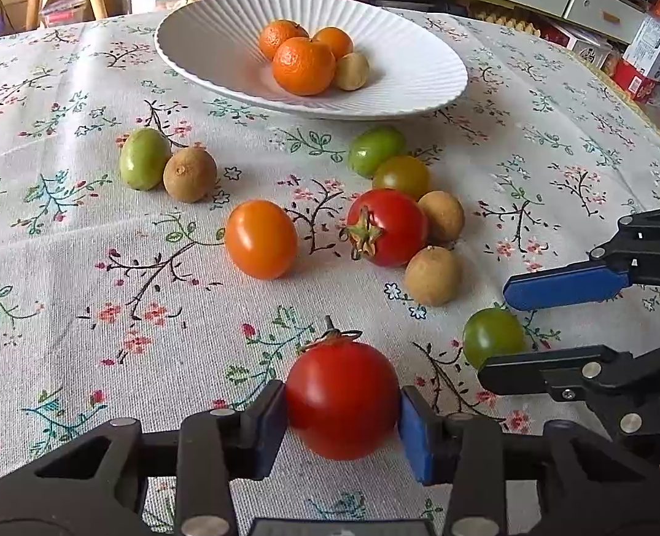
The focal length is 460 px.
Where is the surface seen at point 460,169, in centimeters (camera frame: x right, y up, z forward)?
(7.9, 6.1, 26.8)

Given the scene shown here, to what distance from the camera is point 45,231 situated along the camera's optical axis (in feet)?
0.624

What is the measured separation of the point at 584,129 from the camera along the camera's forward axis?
13.72 inches

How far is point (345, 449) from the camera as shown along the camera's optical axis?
135 mm

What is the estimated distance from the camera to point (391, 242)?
0.638ft

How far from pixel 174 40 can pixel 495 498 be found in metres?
0.292

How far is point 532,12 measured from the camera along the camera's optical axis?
1.298 metres

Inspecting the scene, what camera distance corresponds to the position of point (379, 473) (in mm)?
148

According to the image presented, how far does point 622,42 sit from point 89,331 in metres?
2.053

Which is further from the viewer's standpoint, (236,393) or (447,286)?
(447,286)

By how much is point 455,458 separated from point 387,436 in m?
0.045

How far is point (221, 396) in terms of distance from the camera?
0.518 ft

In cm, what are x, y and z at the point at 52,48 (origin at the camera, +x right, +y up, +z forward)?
(-23.7, 19.0, 30.6)

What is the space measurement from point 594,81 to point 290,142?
0.436 m

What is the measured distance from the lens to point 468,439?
90mm

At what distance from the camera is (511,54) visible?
44.7 cm

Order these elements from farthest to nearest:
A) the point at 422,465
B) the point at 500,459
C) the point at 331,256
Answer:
the point at 331,256, the point at 422,465, the point at 500,459

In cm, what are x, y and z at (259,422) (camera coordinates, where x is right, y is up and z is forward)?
(-1.8, -3.9, 11.0)

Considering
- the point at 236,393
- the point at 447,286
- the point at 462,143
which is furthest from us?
the point at 462,143

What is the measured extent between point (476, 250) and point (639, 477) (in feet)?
0.572

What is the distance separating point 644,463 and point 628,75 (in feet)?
6.721

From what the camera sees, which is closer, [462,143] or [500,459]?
[500,459]

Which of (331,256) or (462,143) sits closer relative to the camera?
(331,256)
